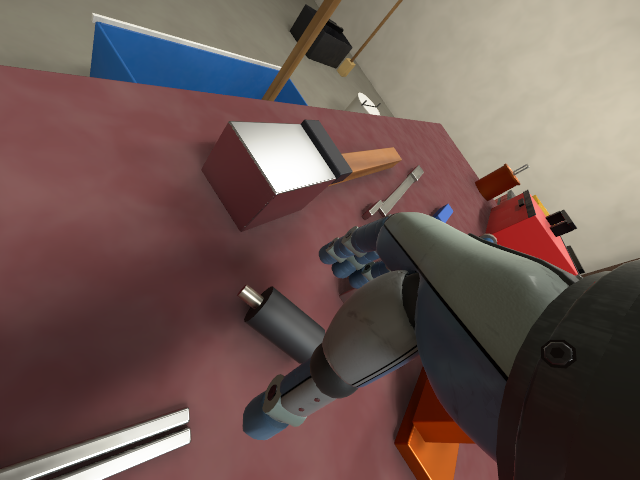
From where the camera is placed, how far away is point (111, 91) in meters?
0.244

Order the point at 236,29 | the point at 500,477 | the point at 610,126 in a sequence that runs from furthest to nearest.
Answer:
the point at 610,126, the point at 236,29, the point at 500,477

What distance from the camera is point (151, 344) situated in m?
0.177

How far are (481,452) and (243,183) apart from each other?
44.7 centimetres

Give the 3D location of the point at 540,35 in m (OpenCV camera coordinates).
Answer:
(2.509, -2.327, 3.044)

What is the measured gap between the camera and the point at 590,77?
9.630ft

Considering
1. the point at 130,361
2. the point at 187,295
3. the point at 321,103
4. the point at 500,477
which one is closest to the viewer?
the point at 500,477

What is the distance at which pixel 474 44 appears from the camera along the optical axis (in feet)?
11.092

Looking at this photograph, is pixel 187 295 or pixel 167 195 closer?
pixel 187 295

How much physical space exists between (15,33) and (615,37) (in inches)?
186.59

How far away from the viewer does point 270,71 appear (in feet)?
4.441

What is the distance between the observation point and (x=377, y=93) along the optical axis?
13.693 ft

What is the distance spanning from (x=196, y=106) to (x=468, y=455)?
53.1 cm

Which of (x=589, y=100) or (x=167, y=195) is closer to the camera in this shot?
(x=167, y=195)

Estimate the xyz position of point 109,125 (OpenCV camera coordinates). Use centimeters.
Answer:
(-17.9, -9.7, 22.8)

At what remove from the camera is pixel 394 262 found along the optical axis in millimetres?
93

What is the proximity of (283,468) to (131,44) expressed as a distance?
1.214 m

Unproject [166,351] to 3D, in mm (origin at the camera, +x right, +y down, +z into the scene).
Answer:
(-103, 75, 180)

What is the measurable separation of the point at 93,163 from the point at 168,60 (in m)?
1.075

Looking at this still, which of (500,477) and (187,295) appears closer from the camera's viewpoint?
(500,477)

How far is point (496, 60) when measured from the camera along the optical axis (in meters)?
3.314

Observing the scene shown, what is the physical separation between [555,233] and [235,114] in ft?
3.479

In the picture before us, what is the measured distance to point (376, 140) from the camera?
2.123 ft
